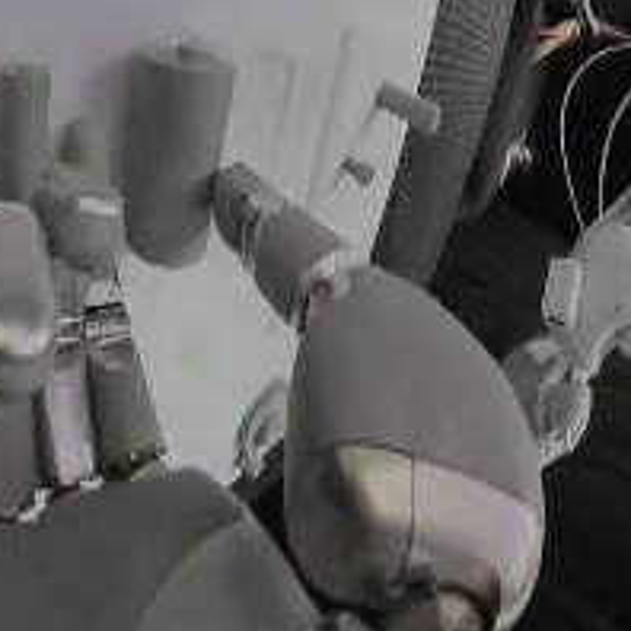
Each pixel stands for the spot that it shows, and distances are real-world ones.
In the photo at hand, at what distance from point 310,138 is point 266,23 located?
7.5 cm

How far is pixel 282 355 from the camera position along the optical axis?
351 mm

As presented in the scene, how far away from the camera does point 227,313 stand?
0.813ft

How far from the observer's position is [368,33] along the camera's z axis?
0.25 meters

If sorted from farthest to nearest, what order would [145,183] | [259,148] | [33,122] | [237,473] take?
[237,473]
[259,148]
[145,183]
[33,122]

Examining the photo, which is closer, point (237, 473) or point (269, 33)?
point (269, 33)

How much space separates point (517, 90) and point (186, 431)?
149.8cm

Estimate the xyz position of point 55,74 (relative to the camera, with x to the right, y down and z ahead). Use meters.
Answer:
(-0.075, -0.058, 0.101)

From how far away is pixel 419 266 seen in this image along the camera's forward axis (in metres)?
0.72

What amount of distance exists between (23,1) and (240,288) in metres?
0.18

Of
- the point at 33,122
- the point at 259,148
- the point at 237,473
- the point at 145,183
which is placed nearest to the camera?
the point at 33,122

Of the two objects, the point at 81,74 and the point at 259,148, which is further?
the point at 259,148

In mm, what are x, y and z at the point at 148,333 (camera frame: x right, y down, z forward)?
(-79, 8, 194)

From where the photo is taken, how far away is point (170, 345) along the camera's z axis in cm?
21.3

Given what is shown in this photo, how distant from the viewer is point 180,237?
13.8 cm

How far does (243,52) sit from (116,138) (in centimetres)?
6.7

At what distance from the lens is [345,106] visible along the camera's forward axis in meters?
0.26

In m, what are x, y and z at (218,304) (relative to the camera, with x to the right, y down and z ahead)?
(-0.054, -0.005, 0.235)

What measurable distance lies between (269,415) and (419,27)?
0.915ft

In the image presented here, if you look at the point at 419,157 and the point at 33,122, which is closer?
the point at 33,122

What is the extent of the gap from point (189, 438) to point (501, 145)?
1488 millimetres

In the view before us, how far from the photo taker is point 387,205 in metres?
0.43

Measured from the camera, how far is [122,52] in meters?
0.12
